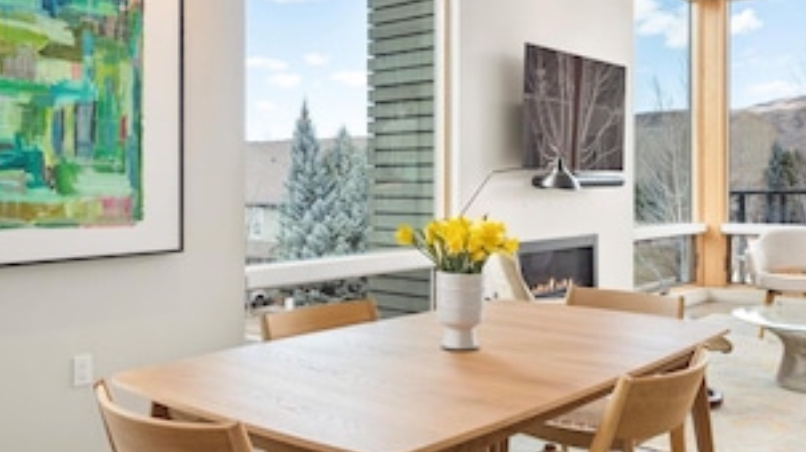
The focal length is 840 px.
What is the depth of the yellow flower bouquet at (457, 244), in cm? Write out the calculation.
Opposite edges: (396, 243), (518, 243)
Actual size ≈ 30.8 cm
Size in pixels = 518 - 396 = 122 px
Distance from the camera = focal length × actual size / size in pixels = 840 × 30.8 / 122 = 212.1 cm
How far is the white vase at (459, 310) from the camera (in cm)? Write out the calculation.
Opposite edges: (459, 273), (459, 351)
Actual size ≈ 20.1 cm
Size in pixels = 351 - 273 = 78 px
Distance from the camera = focal length × actual size / size in pixels = 840 × 20.1 / 78 = 216.5 cm
